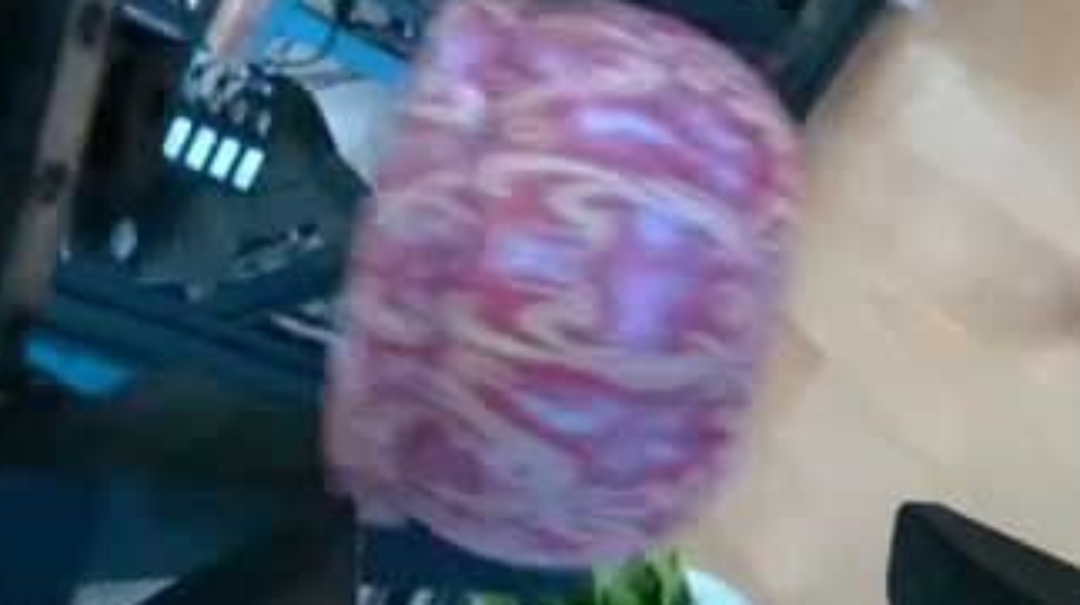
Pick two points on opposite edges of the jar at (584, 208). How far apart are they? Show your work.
Actual size ~ 6.1 cm
Endpoints: (486, 555), (641, 12)
Size in pixels = sqrt((641 - 486)**2 + (555 - 12)**2) = 565 px
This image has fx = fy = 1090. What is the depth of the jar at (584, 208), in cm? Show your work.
Depth = focal length * actual size / size in pixels = 1090 * 6.1 / 565 = 11.8 cm
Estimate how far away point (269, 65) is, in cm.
179.4
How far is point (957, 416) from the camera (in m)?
0.435
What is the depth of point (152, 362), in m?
0.502
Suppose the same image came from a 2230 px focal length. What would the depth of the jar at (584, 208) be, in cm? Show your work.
Depth = focal length * actual size / size in pixels = 2230 * 6.1 / 565 = 24.1 cm
